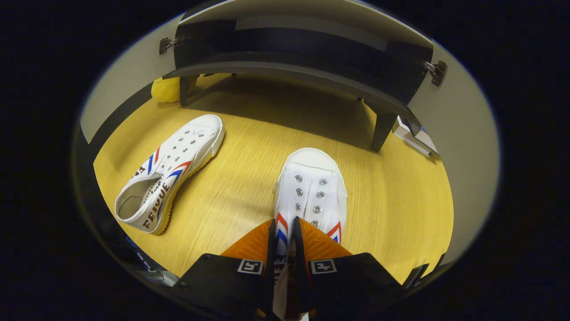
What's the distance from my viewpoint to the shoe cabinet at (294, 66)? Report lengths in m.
0.147 m
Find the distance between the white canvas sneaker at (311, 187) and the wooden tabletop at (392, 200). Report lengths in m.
0.165 m
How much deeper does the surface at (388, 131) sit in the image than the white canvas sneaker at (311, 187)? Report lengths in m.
0.048 m
